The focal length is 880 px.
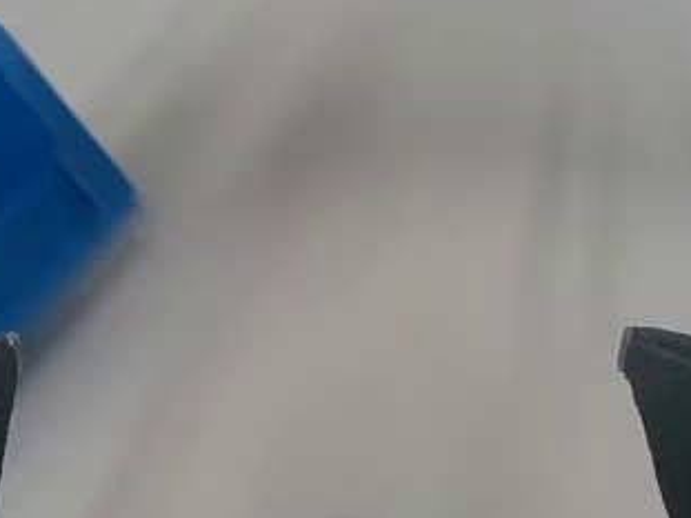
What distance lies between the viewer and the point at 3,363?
0.094 meters

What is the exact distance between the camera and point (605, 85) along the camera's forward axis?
40.7 cm

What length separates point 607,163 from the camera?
1.188 ft

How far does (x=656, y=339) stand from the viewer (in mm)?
102

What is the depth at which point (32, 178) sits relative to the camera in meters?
0.256

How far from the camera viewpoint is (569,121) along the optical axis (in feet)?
1.264

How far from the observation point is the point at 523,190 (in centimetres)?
34.8

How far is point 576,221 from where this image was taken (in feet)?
1.094
